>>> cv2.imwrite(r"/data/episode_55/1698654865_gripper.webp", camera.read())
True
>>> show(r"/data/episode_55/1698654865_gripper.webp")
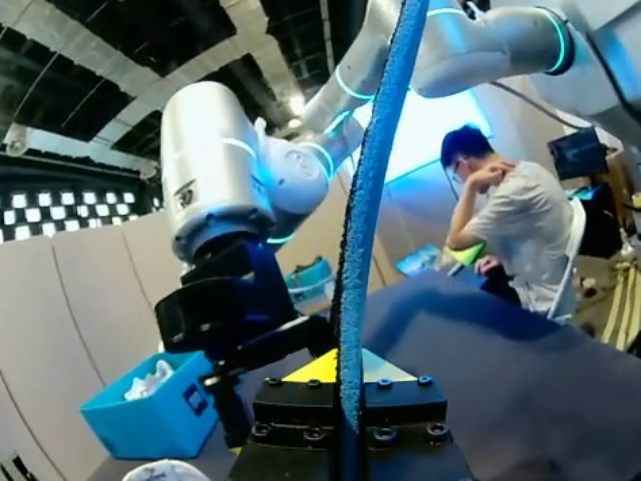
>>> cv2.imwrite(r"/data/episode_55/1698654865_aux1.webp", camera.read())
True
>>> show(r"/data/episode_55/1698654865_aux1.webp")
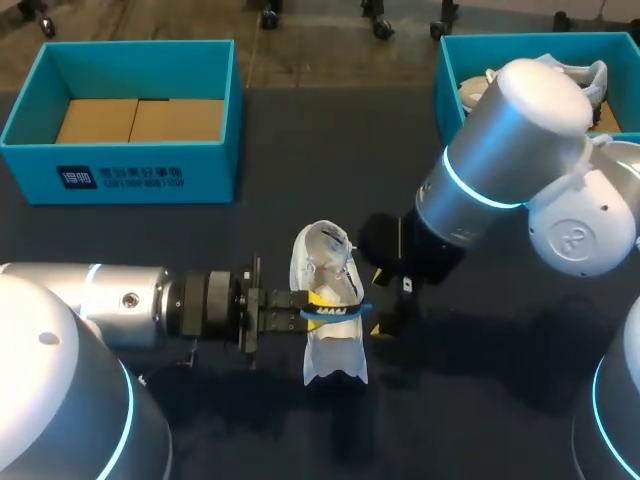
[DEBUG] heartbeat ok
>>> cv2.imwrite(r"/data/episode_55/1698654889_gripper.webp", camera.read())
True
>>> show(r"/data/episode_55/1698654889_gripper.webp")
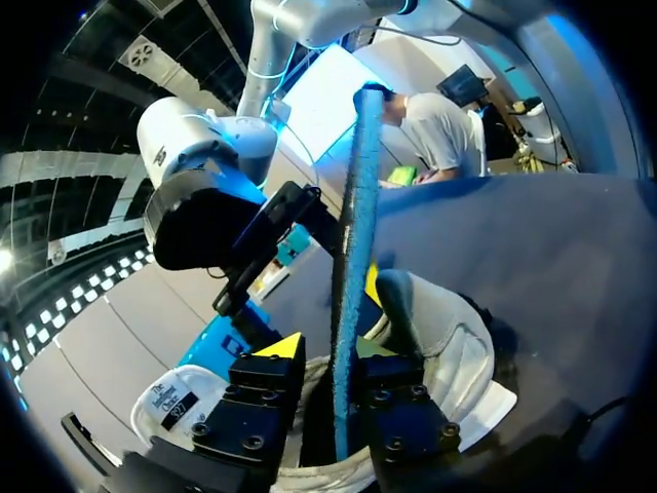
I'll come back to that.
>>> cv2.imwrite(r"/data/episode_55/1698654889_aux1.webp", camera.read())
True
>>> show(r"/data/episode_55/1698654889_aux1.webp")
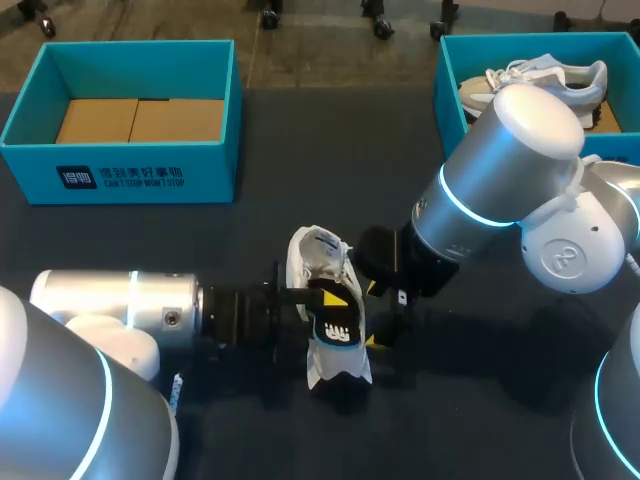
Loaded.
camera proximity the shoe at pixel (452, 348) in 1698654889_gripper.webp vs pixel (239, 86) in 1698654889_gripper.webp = the shoe at pixel (452, 348) in 1698654889_gripper.webp
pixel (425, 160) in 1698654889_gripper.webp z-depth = 1.71 metres
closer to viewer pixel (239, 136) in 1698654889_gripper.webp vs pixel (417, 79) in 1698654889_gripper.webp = pixel (239, 136) in 1698654889_gripper.webp
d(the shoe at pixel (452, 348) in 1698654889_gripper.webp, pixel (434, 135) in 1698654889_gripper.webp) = 0.89 metres
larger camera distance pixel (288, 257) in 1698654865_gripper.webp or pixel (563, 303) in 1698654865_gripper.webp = pixel (288, 257) in 1698654865_gripper.webp
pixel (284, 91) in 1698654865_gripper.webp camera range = 5.67 metres
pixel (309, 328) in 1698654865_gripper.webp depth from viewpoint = 0.19 metres
